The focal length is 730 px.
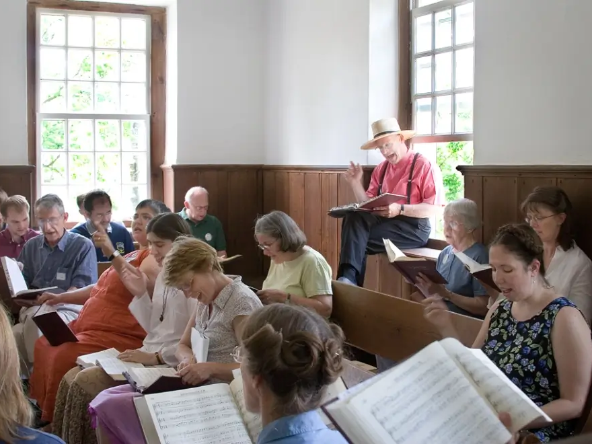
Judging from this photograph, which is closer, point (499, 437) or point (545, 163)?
point (499, 437)

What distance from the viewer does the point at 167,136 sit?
7.81m

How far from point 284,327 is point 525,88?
9.84 feet

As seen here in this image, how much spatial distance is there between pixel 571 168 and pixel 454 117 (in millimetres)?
1557

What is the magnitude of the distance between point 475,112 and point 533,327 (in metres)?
2.58

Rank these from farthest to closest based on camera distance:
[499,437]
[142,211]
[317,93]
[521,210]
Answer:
1. [317,93]
2. [142,211]
3. [521,210]
4. [499,437]

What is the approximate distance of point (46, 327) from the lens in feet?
12.3

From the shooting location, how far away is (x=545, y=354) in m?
2.34

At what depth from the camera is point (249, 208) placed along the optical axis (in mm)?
7775

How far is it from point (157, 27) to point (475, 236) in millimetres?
4618

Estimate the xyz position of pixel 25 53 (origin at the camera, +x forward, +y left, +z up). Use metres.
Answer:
(6.97, 2.57, 1.60)

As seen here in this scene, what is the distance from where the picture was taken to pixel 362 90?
5967 millimetres

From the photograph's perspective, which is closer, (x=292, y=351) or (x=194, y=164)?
(x=292, y=351)

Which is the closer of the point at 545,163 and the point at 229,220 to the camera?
the point at 545,163

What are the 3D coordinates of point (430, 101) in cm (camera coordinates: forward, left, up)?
(564, -104, 93)

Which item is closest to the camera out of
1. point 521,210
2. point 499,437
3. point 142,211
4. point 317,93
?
point 499,437

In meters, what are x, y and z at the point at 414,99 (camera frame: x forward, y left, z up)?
(5.85, -0.95, 0.97)

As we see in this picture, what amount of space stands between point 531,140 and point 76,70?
493cm

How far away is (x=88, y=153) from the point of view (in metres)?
7.59

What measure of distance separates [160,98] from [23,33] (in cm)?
149

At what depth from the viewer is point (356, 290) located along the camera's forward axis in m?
3.65

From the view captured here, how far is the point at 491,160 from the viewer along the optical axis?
4.59 m

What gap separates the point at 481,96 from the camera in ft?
15.3
